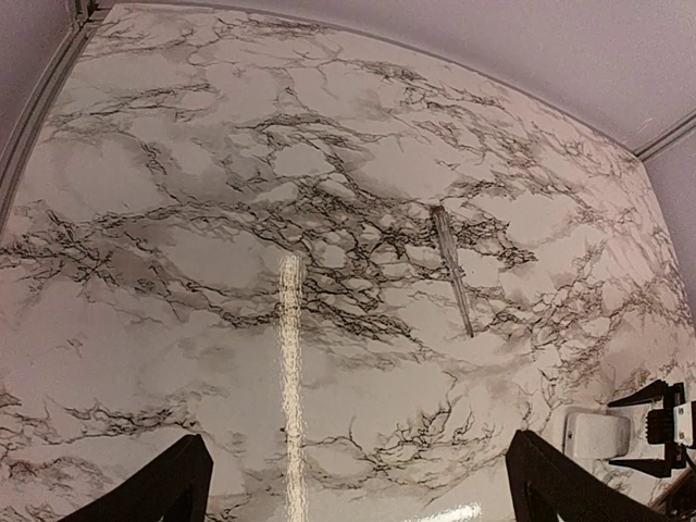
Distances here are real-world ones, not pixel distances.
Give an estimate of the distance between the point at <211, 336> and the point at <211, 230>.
approx 0.086 metres
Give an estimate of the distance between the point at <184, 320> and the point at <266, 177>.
approx 0.143 metres
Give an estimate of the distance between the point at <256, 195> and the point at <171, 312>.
approx 0.122 metres
